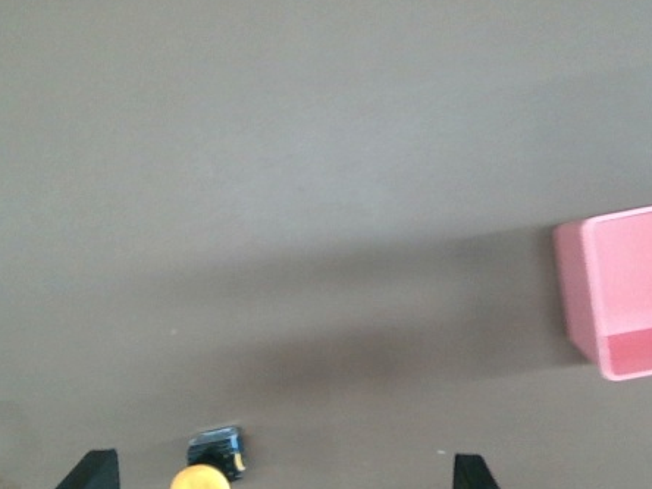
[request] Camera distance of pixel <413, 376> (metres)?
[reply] 0.440 m
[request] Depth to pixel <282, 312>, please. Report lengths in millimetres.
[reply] 439 mm
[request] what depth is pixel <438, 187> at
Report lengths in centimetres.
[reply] 43.2 cm
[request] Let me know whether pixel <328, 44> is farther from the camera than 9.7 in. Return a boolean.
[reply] true
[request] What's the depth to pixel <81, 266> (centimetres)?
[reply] 44.0 cm
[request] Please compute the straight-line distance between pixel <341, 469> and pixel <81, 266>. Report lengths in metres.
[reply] 0.258 m
